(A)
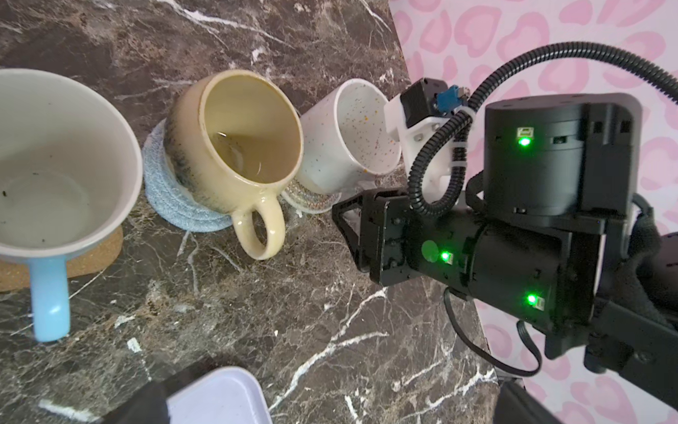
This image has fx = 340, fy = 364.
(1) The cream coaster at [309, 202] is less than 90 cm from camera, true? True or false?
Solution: true
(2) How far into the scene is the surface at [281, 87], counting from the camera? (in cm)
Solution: 39.6 cm
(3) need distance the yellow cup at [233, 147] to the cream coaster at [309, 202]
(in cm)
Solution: 9.9 cm
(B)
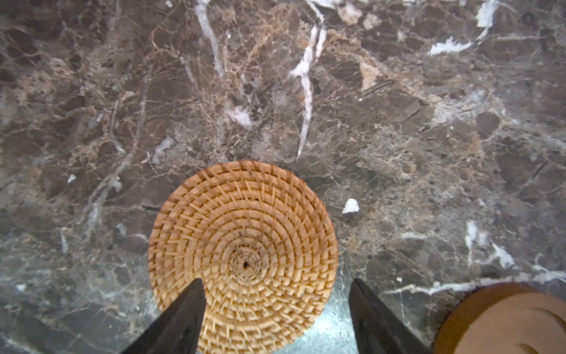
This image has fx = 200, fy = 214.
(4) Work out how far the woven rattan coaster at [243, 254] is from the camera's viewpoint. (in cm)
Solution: 11.2 cm
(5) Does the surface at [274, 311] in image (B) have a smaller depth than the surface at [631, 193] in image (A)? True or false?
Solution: true
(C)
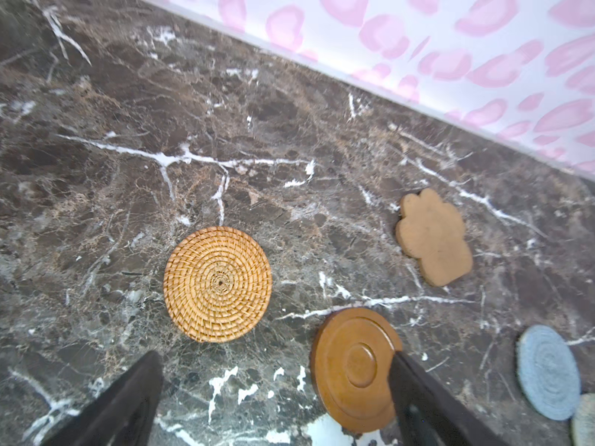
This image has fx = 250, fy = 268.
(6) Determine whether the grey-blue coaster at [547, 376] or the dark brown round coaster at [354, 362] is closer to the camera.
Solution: the dark brown round coaster
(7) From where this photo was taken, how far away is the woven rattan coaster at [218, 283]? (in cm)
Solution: 24.3 cm
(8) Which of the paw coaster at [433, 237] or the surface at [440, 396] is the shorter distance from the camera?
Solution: the surface at [440, 396]
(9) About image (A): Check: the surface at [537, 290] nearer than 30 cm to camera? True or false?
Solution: true
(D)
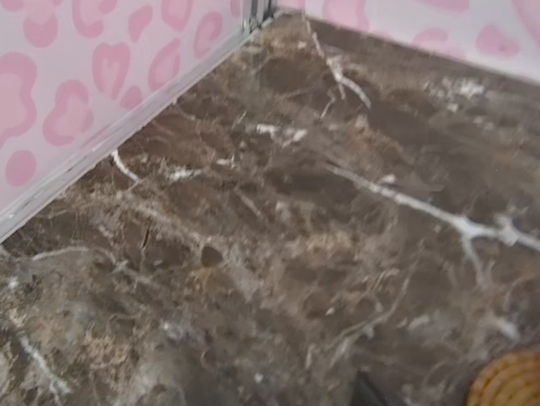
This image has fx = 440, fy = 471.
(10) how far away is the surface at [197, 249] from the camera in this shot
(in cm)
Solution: 31.3 cm
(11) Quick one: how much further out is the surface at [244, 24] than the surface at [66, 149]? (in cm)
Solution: 18.5 cm
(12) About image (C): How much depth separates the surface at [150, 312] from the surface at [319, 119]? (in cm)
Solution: 13.5 cm
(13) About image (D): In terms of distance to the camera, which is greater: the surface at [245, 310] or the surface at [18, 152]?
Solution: the surface at [18, 152]
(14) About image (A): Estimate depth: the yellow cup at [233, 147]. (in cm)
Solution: 32.7 cm
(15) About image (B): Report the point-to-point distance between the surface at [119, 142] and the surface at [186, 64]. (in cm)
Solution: 5.4 cm
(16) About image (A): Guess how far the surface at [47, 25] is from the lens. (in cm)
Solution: 25.6 cm
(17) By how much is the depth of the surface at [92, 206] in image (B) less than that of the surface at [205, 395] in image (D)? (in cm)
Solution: 14.7 cm
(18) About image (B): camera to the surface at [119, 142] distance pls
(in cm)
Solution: 10.8 cm
